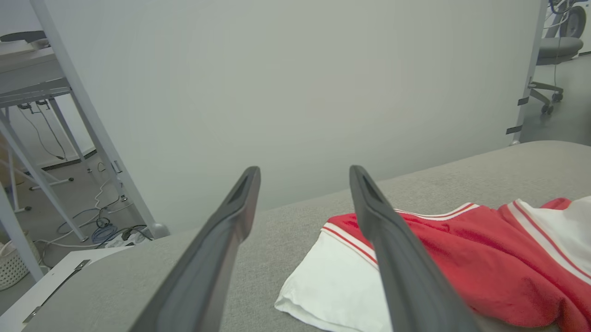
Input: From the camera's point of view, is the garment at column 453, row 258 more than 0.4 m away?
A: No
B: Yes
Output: A: No
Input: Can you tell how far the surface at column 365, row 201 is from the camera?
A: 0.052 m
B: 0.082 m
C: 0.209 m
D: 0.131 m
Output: B: 0.082 m
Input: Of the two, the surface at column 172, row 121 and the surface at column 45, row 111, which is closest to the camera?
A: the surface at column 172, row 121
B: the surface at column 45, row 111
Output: A: the surface at column 172, row 121
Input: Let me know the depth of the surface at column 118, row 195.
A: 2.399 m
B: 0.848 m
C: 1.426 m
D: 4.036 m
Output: C: 1.426 m
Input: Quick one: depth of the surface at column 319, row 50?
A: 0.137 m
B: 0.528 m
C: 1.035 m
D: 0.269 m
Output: B: 0.528 m
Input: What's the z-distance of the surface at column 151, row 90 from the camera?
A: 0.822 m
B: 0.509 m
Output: B: 0.509 m
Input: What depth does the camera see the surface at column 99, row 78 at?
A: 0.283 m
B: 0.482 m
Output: B: 0.482 m
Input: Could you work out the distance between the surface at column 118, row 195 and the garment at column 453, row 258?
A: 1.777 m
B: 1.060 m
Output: A: 1.777 m
